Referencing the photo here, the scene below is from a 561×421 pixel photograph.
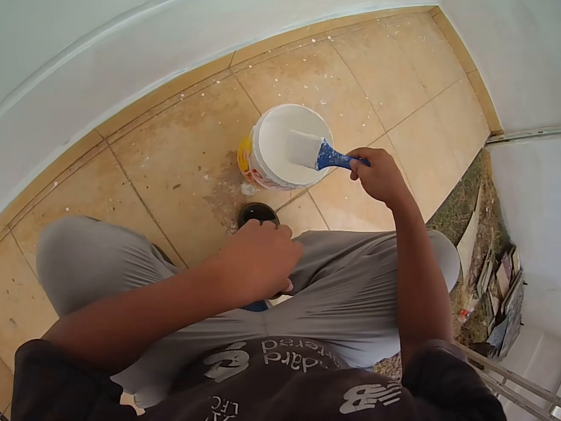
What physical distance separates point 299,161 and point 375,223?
1.529 ft

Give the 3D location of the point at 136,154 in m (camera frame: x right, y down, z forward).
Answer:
(-0.367, -0.150, 0.599)

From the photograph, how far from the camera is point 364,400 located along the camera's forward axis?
18.7 cm

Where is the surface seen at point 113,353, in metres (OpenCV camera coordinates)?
(-0.170, 0.150, 0.206)

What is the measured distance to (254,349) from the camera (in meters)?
0.302

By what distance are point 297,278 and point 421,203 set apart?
27.39 inches

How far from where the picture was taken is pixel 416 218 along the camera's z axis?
1.156ft

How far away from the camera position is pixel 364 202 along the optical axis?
33.45 inches

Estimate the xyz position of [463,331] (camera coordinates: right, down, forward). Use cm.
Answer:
(125.7, 77.1, 131.8)

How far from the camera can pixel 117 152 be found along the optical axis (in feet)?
1.905

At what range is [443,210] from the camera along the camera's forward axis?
1.120 m

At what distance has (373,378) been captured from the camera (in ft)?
0.741

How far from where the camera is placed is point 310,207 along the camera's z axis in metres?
0.775

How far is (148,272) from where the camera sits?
29.5cm

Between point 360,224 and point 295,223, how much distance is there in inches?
9.27

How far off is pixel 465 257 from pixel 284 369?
1456 mm
